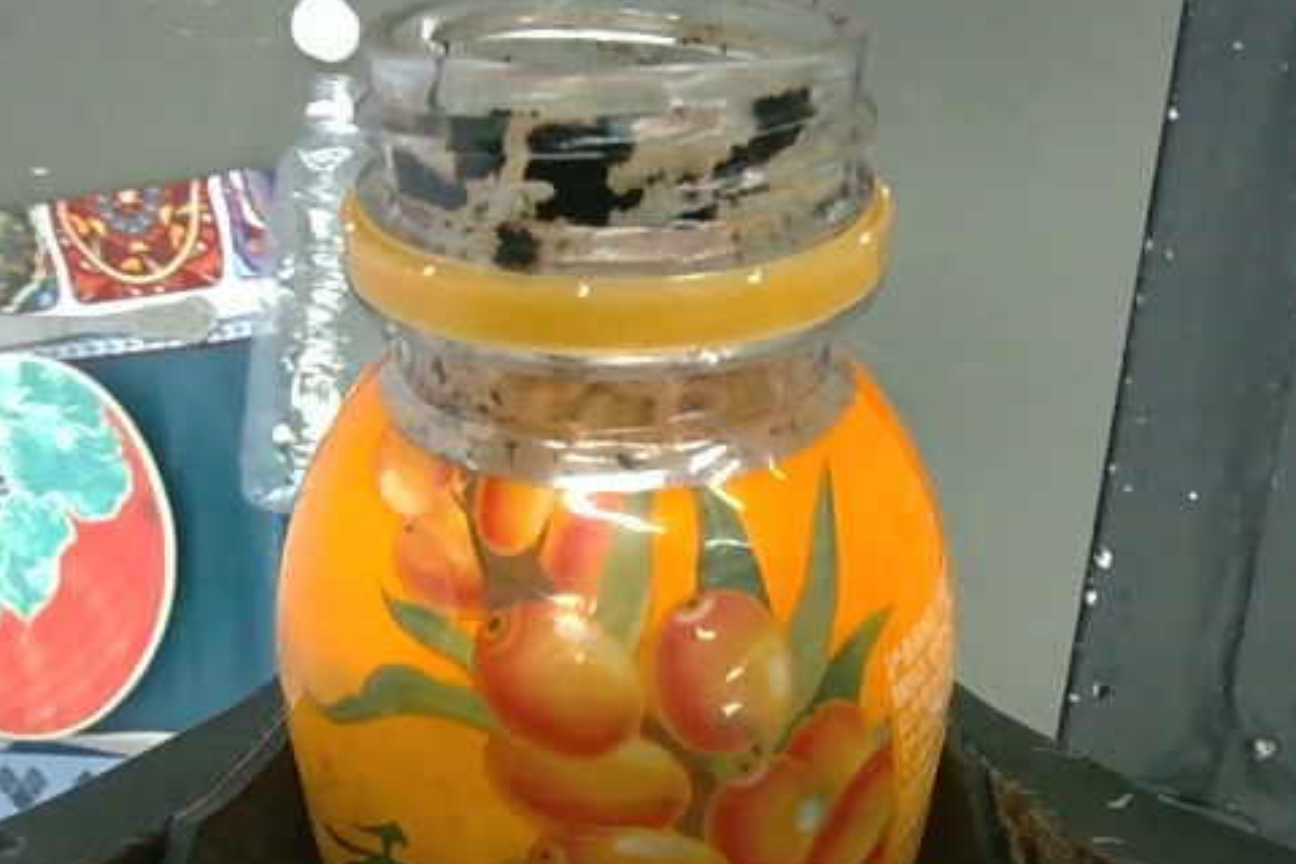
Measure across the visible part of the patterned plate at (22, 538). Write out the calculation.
True size ~ 22.0 cm
Opposite edges: (21, 355), (21, 738)
Size in pixels = 738 - 355 = 383 px
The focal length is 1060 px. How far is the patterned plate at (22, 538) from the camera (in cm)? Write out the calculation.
Depth = focal length * true size / size in pixels = 1060 * 22.0 / 383 = 60.9 cm
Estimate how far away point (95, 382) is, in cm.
59.5
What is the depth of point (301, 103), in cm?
55.2
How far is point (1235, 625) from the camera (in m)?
0.431
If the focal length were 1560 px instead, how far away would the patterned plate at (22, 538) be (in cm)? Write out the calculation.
Depth = focal length * true size / size in pixels = 1560 * 22.0 / 383 = 89.6 cm
